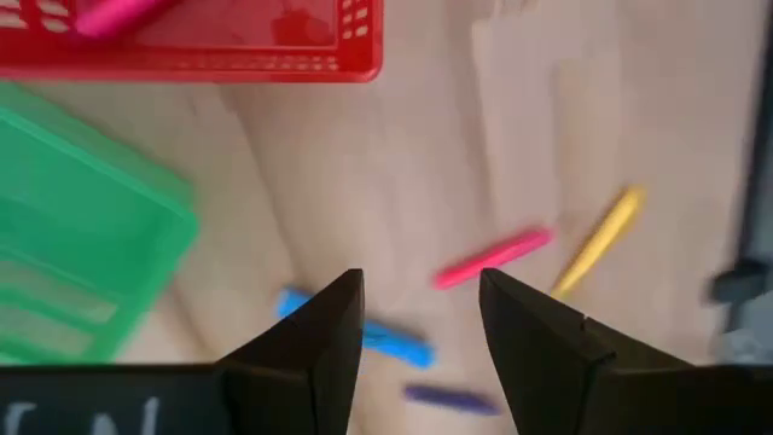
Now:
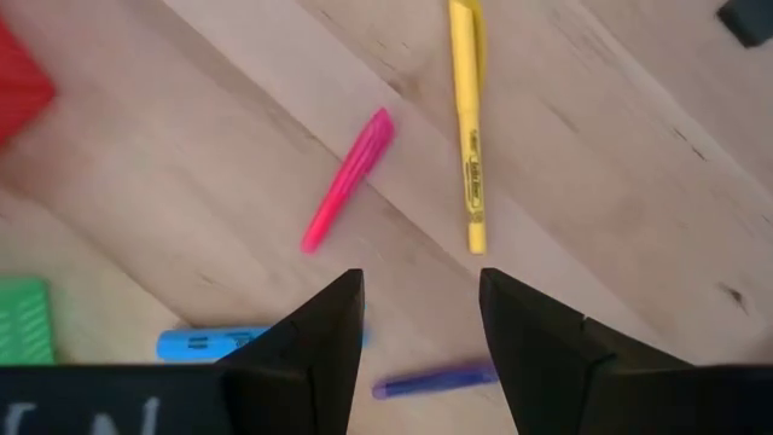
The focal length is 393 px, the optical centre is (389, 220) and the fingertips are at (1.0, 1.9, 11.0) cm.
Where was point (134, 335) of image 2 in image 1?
[251, 281]
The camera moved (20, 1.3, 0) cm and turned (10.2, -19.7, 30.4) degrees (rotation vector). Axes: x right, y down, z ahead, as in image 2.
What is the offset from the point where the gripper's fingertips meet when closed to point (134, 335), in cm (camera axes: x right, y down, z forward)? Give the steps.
In image 1: (251, 281)
Lens distortion: small
Without the rotation = (251, 281) rotated by (-10.2, 19.7, -30.4) degrees = (450, 377)
Disparity in x = 450 - 134 = 316 px
Pixels from centre = 450 - 389 = 61 px
Depth = (focal length * move right - pixels from centre * move ahead) / disparity = (393 * 20 - 61 * 0) / 316 = (7860 - 0) / 316 = 7860 / 316 = 24.9 cm
Right of the camera: about -16.4 cm
Down from the camera: about 7.4 cm
Offset = (right, down, depth) - fingertips = (-16.4, 7.4, 24.9) - (1.0, 1.9, 11.0) = (-17.4, 5.5, 13.9) cm
Between the fingers? no
